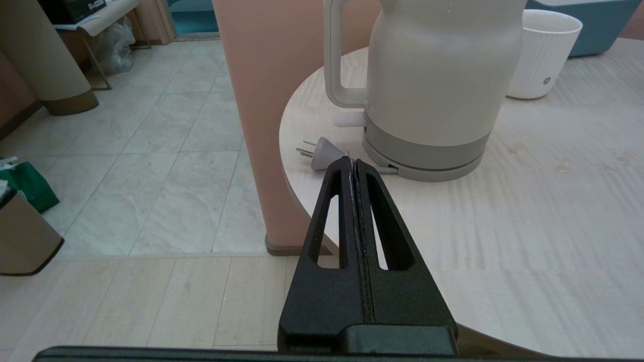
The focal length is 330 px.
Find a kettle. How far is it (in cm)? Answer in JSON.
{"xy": [446, 43], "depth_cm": 24.9}
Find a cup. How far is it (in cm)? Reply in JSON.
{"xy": [542, 58], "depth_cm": 41.1}
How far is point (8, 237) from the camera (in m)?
1.053
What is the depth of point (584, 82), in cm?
48.3
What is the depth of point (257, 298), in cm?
103.7
